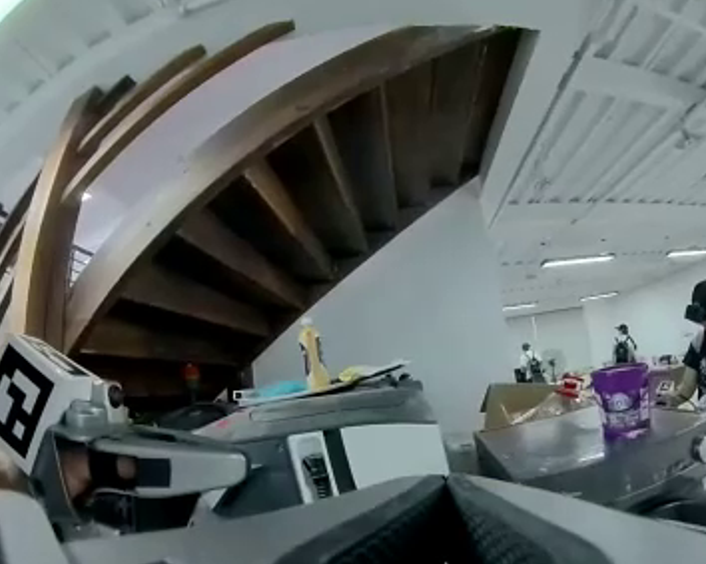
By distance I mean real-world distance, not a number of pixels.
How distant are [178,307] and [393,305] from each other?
1.24 metres

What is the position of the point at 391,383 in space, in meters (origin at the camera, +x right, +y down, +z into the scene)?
(0.104, 0.294, 0.843)

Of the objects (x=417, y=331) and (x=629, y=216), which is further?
(x=629, y=216)

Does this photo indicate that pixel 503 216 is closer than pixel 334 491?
No

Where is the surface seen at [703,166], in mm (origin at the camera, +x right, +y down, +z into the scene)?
(3283, -1393, 1685)

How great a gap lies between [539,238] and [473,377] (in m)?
2.57

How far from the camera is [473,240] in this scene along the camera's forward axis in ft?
6.78

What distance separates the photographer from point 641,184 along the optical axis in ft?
7.18

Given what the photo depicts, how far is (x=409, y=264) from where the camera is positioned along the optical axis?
205.7 centimetres

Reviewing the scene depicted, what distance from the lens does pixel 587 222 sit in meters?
2.95

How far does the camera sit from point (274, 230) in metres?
1.37

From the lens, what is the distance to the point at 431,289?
1.99 m

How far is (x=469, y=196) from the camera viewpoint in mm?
2159

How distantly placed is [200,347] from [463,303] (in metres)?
1.65

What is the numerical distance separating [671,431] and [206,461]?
870 millimetres

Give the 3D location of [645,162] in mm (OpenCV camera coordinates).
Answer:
(2450, -1219, 1837)

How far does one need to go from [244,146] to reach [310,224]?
750 mm

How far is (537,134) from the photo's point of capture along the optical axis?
1534 millimetres

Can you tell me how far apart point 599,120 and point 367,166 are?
5.674 feet

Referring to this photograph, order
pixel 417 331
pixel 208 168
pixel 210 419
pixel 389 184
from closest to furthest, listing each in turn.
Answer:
pixel 208 168
pixel 210 419
pixel 389 184
pixel 417 331

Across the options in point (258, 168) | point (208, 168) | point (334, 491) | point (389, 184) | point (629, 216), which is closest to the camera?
point (334, 491)

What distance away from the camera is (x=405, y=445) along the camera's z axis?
2.067ft

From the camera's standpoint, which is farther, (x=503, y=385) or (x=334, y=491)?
(x=503, y=385)
